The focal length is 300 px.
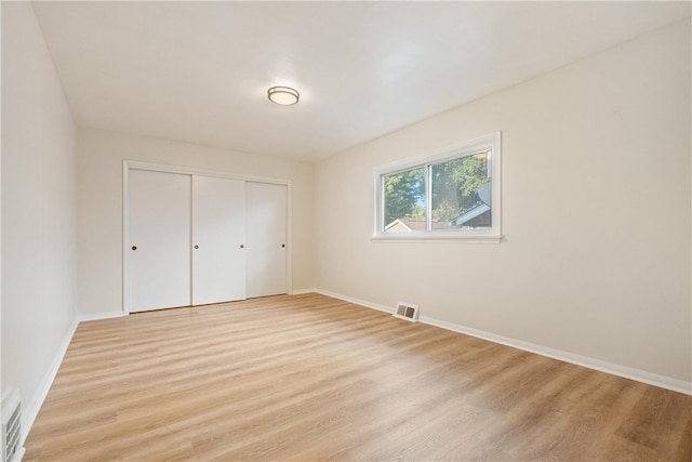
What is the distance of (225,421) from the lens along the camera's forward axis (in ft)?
5.57

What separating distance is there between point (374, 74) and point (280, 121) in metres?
1.53

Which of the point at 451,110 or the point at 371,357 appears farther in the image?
the point at 451,110

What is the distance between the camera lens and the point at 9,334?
1.43 metres

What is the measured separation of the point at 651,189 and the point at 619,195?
174 millimetres

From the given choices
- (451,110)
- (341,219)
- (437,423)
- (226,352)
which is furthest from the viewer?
(341,219)

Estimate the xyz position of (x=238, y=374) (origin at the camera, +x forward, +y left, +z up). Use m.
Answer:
(2.29, 0.82, -1.09)

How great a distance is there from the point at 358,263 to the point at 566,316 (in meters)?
2.82

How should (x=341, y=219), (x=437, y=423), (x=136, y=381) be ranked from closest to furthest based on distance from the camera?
(x=437, y=423), (x=136, y=381), (x=341, y=219)

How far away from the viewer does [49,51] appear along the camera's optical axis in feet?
7.54

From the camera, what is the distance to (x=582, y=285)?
2.44 meters

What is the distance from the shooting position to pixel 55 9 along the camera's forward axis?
191 cm

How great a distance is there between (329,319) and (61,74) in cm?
361

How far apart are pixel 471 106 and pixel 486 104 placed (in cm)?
16

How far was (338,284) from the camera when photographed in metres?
5.24

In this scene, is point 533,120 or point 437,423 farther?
point 533,120

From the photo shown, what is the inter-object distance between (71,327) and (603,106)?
555cm

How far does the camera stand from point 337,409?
71.7 inches

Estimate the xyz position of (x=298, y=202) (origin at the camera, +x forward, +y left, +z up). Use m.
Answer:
(5.73, 0.90, 0.54)

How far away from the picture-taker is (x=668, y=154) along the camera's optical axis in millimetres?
2070

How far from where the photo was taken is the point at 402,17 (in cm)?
200

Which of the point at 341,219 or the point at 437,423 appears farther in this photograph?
the point at 341,219

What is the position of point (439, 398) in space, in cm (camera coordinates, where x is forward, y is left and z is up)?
(194, -60, -108)
